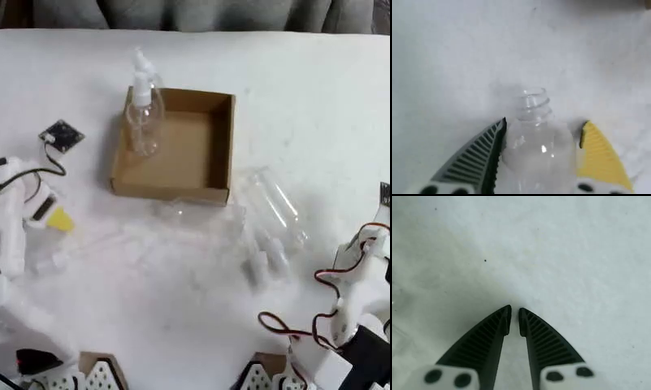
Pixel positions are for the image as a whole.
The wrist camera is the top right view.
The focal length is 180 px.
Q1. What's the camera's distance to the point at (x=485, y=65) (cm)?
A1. about 13 cm

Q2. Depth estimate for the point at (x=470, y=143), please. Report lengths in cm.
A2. about 10 cm

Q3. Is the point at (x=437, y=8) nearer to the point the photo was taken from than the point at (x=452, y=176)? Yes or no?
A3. no

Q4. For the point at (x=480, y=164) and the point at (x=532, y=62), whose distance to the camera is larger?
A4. the point at (x=532, y=62)

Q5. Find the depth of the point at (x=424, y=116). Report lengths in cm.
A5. about 14 cm

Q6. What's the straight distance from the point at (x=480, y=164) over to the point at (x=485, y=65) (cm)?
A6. about 7 cm

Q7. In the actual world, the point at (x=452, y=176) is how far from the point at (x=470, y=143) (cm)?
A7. about 2 cm

